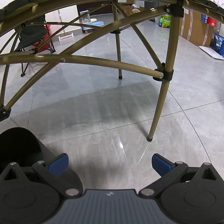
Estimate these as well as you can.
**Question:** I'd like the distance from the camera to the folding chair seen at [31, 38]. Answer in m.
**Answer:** ~0.903 meters

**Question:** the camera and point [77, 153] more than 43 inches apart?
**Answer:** no

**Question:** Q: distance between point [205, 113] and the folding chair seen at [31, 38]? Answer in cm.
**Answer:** ~150.1 centimeters

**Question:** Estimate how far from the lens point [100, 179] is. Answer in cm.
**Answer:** ~40.1 centimeters

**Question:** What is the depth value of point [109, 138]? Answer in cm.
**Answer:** ~50.5 centimeters

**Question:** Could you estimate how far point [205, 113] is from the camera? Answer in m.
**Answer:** ~0.553 meters

